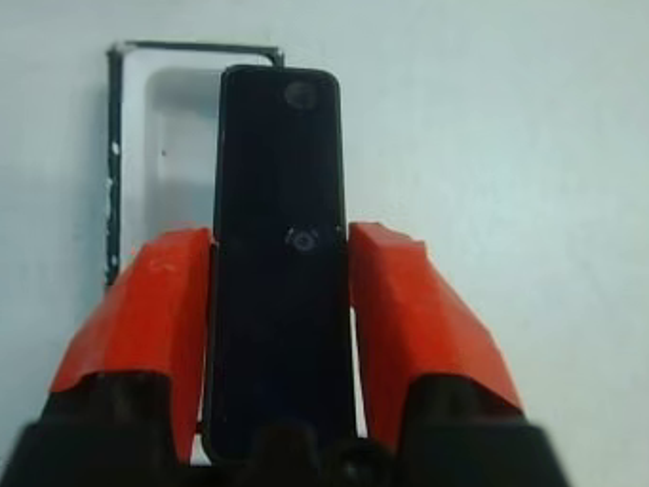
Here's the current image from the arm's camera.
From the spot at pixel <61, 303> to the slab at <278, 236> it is 8 cm.
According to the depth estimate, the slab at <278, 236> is 12 cm from the camera.
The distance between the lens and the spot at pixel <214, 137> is 17 cm.
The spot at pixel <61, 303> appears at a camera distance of 16 cm.
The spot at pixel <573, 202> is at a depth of 20 cm.
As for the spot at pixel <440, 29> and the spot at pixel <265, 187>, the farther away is the spot at pixel <440, 29>.
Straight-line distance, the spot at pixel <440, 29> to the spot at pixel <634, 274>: 11 cm.
